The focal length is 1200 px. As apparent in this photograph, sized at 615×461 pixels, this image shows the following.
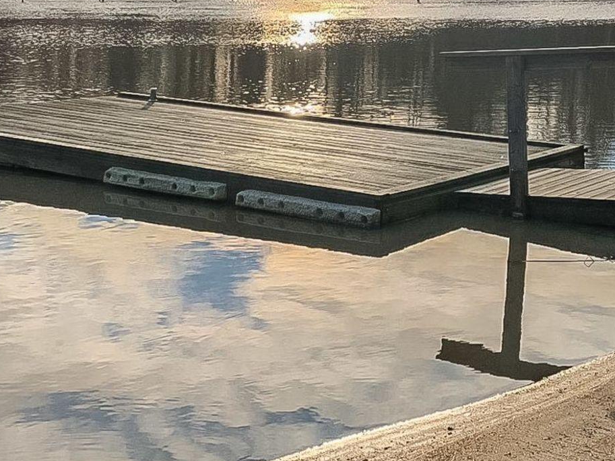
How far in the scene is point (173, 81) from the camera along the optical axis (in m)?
19.2

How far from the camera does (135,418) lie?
4834 mm

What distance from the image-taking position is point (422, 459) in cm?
380

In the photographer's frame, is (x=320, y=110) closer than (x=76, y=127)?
No

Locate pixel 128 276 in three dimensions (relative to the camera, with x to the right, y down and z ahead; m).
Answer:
(-1.09, 0.28, 7.30)

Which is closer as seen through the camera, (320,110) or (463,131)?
(463,131)

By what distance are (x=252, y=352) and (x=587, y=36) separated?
73.8 feet

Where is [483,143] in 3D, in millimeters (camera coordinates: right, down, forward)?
(1611, -795, 10905)

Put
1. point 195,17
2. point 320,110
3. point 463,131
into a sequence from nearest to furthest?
point 463,131 < point 320,110 < point 195,17

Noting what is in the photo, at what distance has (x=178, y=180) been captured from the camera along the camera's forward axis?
9.64m

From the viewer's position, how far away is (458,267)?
7.45 m

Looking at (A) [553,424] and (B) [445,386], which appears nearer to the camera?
(A) [553,424]

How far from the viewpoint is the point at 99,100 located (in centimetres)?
1344

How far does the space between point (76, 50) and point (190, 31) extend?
20.0 feet

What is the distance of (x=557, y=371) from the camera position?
211 inches

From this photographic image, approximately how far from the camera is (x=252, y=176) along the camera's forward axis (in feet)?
30.2

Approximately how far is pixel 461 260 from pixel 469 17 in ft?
97.3

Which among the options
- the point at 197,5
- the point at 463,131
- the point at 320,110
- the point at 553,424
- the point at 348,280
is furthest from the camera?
the point at 197,5

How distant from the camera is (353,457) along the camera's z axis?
4.06 metres

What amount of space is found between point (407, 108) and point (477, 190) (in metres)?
7.05

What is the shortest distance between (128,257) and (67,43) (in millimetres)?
19034

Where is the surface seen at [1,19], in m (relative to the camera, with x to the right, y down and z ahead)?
(-8.62, -5.95, 33.93)

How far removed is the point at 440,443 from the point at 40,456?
59.4 inches
